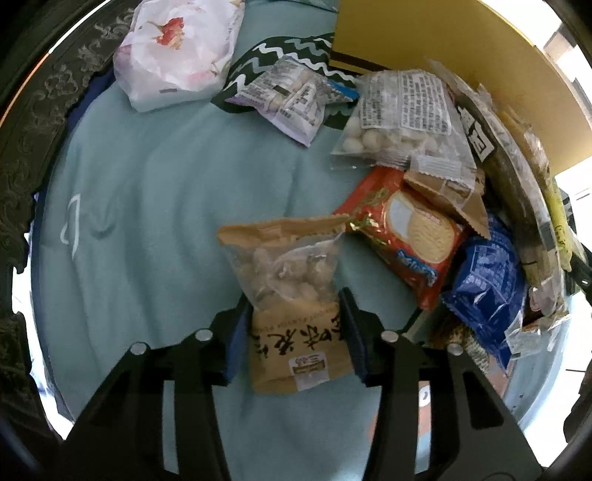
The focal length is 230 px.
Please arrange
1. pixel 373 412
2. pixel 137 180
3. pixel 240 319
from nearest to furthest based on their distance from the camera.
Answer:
pixel 240 319 → pixel 373 412 → pixel 137 180

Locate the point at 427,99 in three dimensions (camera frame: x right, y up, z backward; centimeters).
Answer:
(7.8, 8.1, -10.0)

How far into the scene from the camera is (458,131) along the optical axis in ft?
0.312

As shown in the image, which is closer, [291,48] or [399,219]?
[399,219]

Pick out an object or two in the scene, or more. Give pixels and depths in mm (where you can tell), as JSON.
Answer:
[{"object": "teal cloth", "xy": [148, 207], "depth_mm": 128}, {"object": "blue packet", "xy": [488, 285]}, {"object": "purple-white packet", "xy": [292, 100], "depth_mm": 130}, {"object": "red biscuit pack", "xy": [410, 229], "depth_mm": 105}, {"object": "floral white bag", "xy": [177, 51]}]

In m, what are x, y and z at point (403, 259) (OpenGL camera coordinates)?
(0.055, -0.012, -0.106)

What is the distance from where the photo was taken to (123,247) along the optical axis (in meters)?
0.122

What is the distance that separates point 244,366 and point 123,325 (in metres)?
0.085

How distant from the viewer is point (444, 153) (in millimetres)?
99

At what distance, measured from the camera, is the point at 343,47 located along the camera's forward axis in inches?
5.35

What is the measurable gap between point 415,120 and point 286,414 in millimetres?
187

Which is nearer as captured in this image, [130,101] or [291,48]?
[130,101]

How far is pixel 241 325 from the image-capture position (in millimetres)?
88

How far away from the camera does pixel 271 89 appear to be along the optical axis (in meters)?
0.132

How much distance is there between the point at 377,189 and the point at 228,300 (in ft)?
0.338

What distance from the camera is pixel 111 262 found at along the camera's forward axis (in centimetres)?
11.7

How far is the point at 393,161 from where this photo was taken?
11.5 cm
